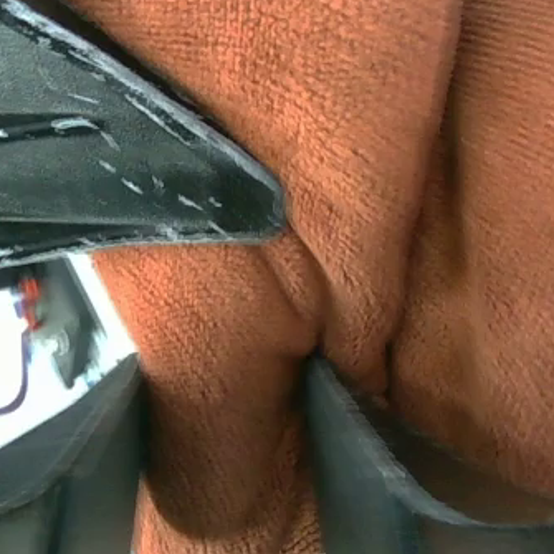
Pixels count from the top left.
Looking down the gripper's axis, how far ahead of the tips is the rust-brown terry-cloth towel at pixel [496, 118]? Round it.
about 1 cm
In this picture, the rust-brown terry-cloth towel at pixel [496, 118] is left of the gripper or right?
right
